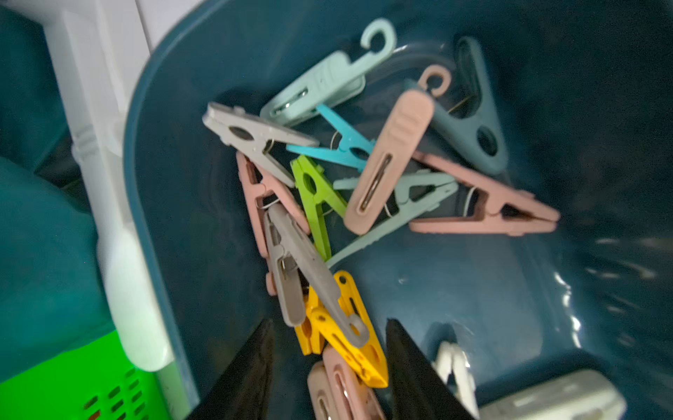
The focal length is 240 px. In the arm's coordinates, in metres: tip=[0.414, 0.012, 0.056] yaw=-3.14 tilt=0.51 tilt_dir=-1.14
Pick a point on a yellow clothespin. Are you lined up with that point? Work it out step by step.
Yellow clothespin: pixel (374, 365)
Where the gripper would land: (334, 324)
Gap right in the picture ≈ 0.017 m
Gap up in the picture ≈ -0.023 m
Picture right, in the arm's axes = (cos(yaw), sin(yaw)) = (cos(-3.14), sin(-3.14)) = (-1.000, -0.002)
Picture up, in the arm's axes = (-sin(yaw), cos(yaw)) = (0.002, -1.000)
Move = gap right × picture right + gap up × picture up = 0.017 × (-1.000, -0.002) + (-0.023) × (0.002, -1.000) = (-0.017, 0.023) m
Target = tip + move = (0.414, 0.012) + (-0.017, 0.023) = (0.397, 0.035) m
Length of the move = √((-0.017)² + 0.023²) = 0.029 m
Lined up (within 0.02 m)? 0.029 ≥ 0.02, so no
